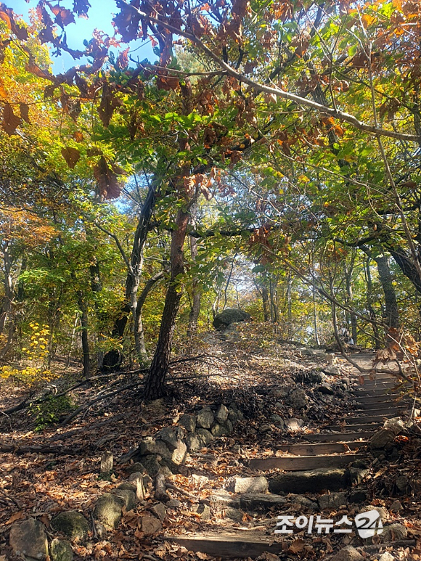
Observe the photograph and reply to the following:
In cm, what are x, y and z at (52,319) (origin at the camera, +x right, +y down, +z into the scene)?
(-474, 118, 970)

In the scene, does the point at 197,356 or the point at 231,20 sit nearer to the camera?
the point at 231,20

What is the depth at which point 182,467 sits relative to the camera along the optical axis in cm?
459

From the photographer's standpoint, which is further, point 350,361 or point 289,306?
point 289,306

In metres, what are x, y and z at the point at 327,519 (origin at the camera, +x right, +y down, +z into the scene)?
(1.09, 2.22, 3.01)

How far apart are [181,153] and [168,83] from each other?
3.06ft

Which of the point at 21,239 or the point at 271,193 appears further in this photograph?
the point at 21,239

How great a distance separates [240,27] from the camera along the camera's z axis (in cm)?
291

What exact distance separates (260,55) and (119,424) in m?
5.97

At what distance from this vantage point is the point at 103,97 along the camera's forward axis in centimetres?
207

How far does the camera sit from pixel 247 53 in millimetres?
3951

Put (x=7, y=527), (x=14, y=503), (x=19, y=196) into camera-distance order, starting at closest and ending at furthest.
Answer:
(x=7, y=527) → (x=14, y=503) → (x=19, y=196)

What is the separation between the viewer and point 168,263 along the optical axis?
10.1 metres

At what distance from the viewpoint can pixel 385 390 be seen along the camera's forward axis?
7.27 meters

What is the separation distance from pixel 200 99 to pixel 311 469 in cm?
462

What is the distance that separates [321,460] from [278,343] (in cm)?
636

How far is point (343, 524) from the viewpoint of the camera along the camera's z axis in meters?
2.81

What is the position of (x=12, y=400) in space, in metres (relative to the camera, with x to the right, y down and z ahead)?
(-5.52, 3.36, 9.01)

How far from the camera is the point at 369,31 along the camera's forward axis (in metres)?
3.28

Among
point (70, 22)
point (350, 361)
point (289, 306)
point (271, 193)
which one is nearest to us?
point (70, 22)

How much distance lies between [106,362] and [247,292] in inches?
685

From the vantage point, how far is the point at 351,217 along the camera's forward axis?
4895mm

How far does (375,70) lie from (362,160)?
42.5 inches
